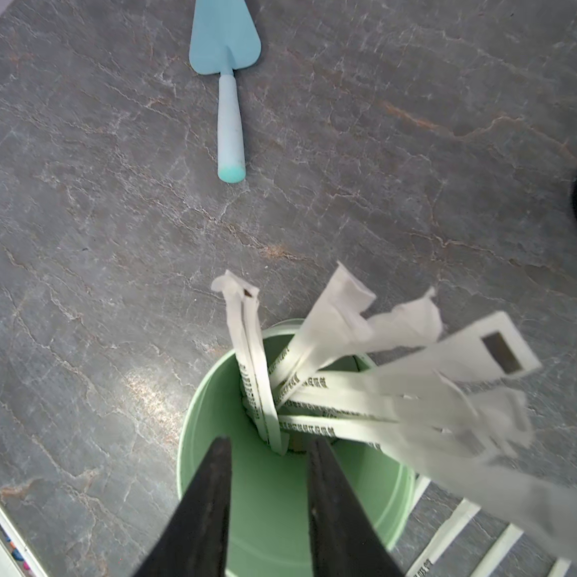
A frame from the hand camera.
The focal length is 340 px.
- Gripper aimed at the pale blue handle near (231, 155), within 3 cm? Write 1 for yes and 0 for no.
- 0
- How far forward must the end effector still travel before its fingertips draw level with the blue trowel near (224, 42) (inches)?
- 13.0 in
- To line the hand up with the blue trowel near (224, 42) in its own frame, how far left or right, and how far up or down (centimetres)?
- 4.4 cm to the left and 12.4 cm up
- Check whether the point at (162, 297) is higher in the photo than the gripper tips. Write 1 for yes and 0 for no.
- 1
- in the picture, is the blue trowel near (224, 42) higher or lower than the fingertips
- higher
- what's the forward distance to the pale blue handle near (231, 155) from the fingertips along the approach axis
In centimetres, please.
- 24.8 cm
